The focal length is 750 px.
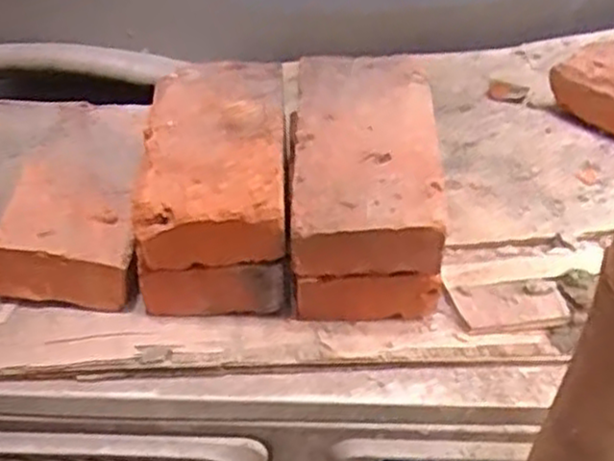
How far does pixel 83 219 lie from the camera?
0.533 meters

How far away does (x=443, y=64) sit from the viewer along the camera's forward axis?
0.795m

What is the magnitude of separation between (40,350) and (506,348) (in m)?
0.323

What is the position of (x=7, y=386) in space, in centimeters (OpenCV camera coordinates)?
(-20.4, 10.6, 49.2)

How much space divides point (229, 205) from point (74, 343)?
149mm

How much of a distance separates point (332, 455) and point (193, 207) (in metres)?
0.205

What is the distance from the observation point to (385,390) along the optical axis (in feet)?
1.714

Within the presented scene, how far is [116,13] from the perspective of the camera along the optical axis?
2.800 feet

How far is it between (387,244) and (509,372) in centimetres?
13.6

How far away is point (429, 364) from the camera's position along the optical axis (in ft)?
1.739

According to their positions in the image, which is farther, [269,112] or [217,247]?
[269,112]

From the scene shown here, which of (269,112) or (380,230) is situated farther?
(269,112)

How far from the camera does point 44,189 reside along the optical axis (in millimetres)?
541

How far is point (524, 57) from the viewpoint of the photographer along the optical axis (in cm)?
79.8

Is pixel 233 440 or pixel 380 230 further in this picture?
pixel 233 440

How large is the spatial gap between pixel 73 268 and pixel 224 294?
10.7 centimetres

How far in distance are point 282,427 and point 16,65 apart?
47.3 cm

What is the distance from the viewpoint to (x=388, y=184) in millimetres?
504

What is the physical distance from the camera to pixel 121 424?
0.512 m

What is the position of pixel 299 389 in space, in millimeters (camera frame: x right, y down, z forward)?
(-6, 109, 517)

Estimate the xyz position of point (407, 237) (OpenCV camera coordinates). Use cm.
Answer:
(6.2, 0.4, 47.8)
